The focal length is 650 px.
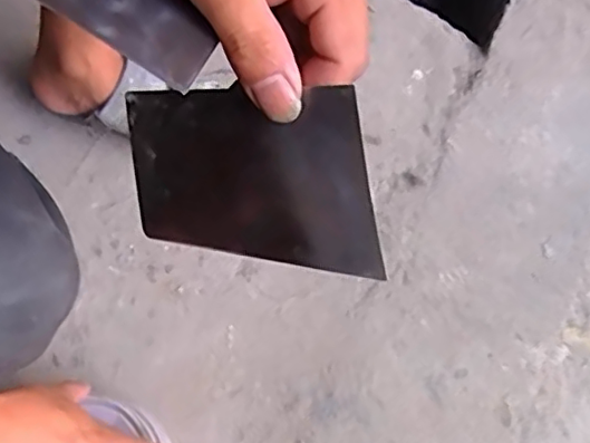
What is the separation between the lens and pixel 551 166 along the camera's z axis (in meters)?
0.755

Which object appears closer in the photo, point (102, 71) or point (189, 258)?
point (102, 71)

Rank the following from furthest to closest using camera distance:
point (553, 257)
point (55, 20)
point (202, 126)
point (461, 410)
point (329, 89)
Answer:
point (553, 257) → point (461, 410) → point (55, 20) → point (202, 126) → point (329, 89)

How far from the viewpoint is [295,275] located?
27.26 inches

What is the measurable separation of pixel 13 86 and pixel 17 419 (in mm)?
430

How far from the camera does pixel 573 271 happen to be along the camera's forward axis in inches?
28.64

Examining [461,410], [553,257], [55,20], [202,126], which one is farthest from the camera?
[553,257]

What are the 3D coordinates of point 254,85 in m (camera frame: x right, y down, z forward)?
(-0.015, -0.052, 0.249)

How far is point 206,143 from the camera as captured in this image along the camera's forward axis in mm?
283

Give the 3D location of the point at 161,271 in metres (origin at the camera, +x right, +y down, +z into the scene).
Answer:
(-0.141, 0.053, 0.678)

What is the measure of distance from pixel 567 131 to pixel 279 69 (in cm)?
61.1

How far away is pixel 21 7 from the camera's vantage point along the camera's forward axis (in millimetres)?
743

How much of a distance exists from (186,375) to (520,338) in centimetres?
35.0

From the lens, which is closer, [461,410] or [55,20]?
[55,20]

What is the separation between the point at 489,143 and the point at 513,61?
115 mm

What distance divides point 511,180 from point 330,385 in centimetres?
30.6

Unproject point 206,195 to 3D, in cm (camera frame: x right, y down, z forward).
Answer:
(-4.0, -1.2, 29.2)

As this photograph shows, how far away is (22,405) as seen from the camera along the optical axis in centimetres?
43.8

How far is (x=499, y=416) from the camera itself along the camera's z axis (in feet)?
2.193

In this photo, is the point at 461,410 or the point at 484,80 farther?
the point at 484,80

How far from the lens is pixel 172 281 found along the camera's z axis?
2.220 ft

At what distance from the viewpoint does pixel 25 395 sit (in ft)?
1.459

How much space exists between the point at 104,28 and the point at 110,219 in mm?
502
